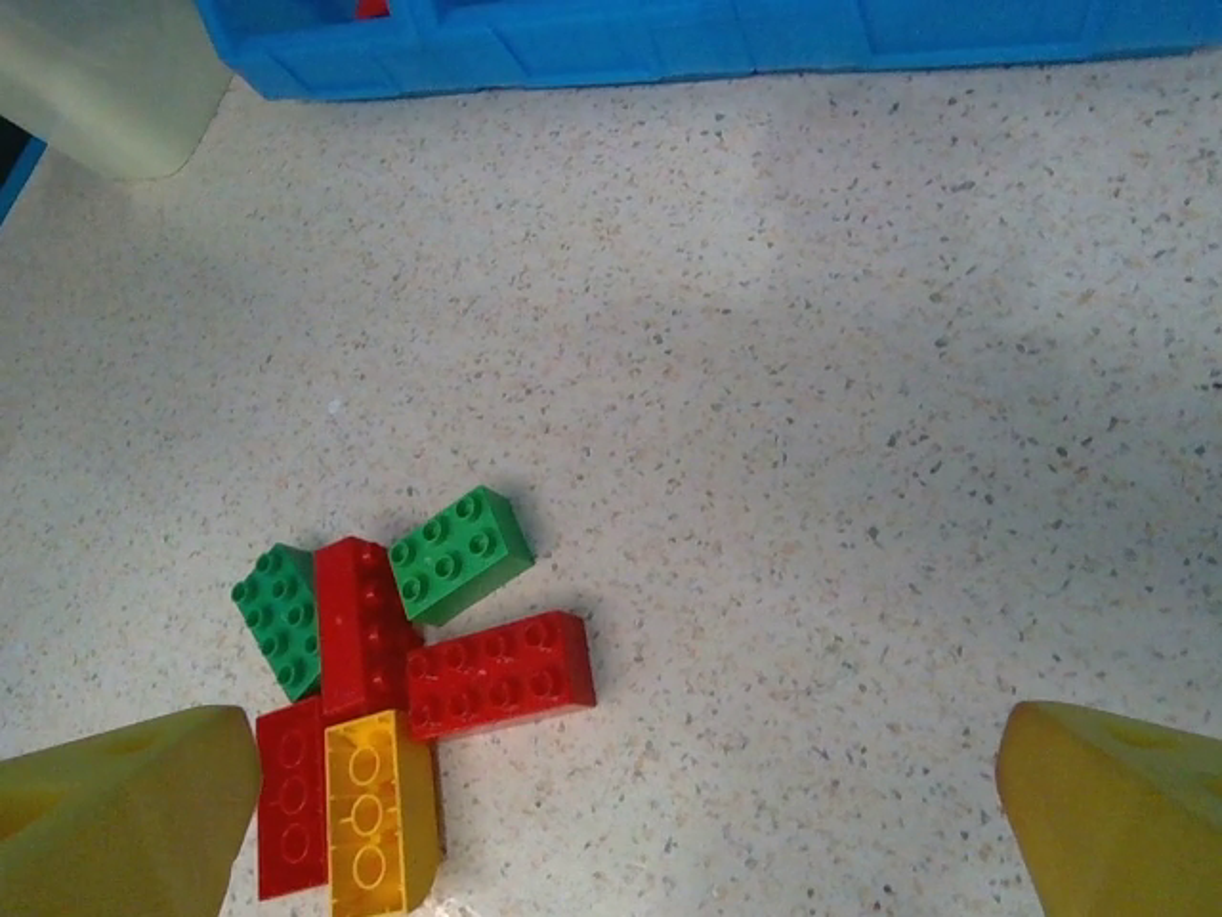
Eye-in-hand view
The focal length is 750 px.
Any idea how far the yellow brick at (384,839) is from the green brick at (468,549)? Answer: Approximately 4.0 inches
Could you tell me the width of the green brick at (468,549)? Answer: Approximately 1.4 inches
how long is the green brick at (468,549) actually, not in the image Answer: Approximately 2.0 inches
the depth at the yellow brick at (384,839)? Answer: Approximately 9.9 inches
